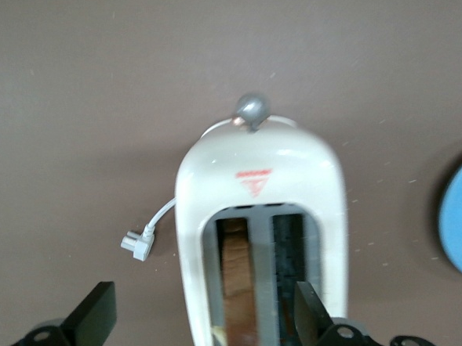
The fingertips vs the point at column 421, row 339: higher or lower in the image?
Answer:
higher
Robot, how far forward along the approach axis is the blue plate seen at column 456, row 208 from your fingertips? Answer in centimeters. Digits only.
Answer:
20.0
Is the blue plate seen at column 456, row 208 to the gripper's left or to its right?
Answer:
right
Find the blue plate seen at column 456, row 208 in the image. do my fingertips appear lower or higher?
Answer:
lower
